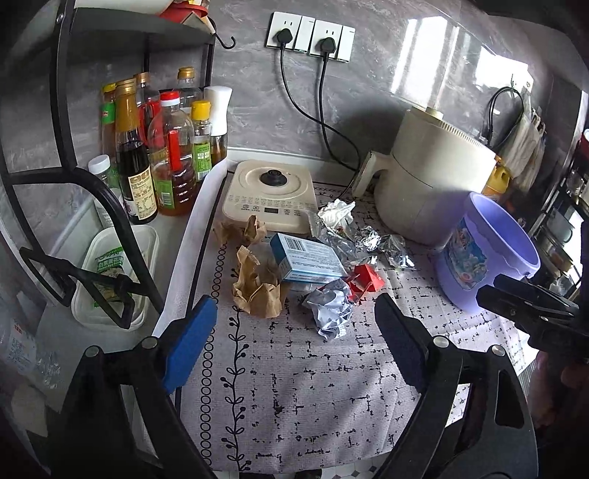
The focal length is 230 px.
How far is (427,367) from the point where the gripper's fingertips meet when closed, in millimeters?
85

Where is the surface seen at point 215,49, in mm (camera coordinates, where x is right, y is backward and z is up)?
(-164, -334, 392)

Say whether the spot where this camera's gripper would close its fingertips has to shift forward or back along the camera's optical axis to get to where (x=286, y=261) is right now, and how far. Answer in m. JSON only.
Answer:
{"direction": "forward", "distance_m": 0.143}

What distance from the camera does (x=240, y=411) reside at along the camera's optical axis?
180 millimetres

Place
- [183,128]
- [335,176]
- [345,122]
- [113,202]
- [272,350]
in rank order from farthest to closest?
[335,176] > [345,122] > [183,128] > [272,350] > [113,202]

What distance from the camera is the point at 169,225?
35.6cm

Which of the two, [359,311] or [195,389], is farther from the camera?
[359,311]

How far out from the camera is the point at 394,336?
8.9cm

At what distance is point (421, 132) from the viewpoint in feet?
1.073

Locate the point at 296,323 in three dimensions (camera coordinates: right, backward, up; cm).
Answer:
(0.4, -27.4, -11.1)

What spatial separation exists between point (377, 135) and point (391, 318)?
526 millimetres

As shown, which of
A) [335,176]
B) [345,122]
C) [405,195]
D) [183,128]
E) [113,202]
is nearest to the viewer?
[113,202]

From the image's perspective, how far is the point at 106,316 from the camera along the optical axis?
194 millimetres

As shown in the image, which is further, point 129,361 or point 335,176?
point 335,176

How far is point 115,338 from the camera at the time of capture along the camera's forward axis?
18.9 centimetres

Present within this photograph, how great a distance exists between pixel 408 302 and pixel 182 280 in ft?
1.128

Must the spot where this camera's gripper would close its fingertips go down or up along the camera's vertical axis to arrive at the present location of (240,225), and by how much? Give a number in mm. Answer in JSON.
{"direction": "up", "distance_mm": 53}

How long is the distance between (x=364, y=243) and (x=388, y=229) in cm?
12.1

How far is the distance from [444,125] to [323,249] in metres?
0.299

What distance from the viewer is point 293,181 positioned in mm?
475

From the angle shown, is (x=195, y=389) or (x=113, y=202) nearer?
(x=113, y=202)

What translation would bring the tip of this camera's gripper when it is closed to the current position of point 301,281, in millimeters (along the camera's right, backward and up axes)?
(10, -157, -23)

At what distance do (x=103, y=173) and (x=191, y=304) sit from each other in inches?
9.82

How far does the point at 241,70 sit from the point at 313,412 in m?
0.590

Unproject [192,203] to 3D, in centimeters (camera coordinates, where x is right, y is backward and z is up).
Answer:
(-18.6, -38.3, 6.1)

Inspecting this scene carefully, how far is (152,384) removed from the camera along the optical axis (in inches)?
1.97

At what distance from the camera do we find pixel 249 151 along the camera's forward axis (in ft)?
1.672
